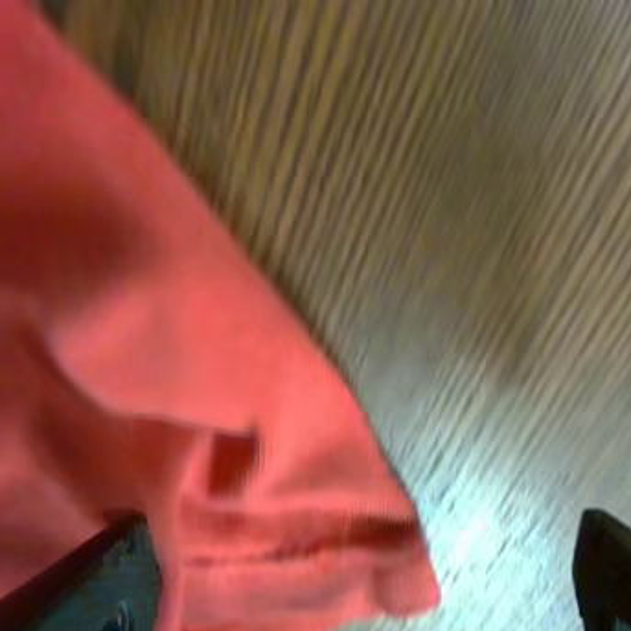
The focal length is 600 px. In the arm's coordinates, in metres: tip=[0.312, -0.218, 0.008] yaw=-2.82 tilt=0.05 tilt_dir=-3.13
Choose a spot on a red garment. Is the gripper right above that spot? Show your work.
Red garment: at (50, 361)
Where the gripper would land: (360, 469)
Gap right in the picture ≈ -0.051 m
Gap up in the picture ≈ 0.025 m
Picture right, in the arm's axes = (cos(yaw), sin(yaw)) = (cos(-2.82), sin(-2.82)) = (-0.949, -0.316)
Picture up, in the arm's axes = (-sin(yaw), cos(yaw)) = (0.316, -0.949)
Move = gap right × picture right + gap up × picture up = -0.051 × (-0.949, -0.316) + 0.025 × (0.316, -0.949) = (0.056, -0.008) m
Goal = tip + move = (0.312, -0.218) + (0.056, -0.008) = (0.368, -0.226) m
Length of the move = √(0.056² + (-0.008)²) = 0.057 m
Lined up (within 0.02 m)? 0.057 ≥ 0.02, so no
